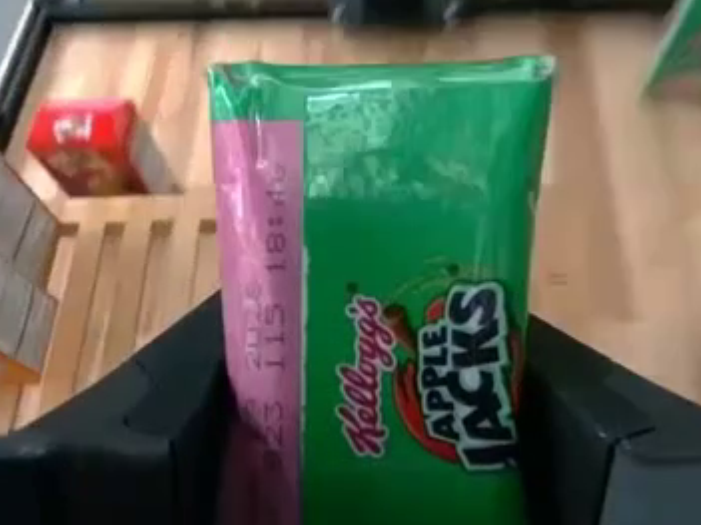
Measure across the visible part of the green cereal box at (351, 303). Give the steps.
Physical size ≈ 3.2 cm
Opposite edges: (224, 303), (528, 303)
Size in pixels = 528 − 224 = 304 px
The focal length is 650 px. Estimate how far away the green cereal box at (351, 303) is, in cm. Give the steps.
Distance from the camera = focal length × physical size / size in pixels = 650 × 3.2 / 304 = 6.8 cm
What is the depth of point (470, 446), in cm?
6.8
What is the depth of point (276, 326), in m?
0.069
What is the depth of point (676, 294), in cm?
46.1
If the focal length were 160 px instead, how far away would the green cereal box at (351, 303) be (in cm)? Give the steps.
Distance from the camera = focal length × physical size / size in pixels = 160 × 3.2 / 304 = 1.7 cm
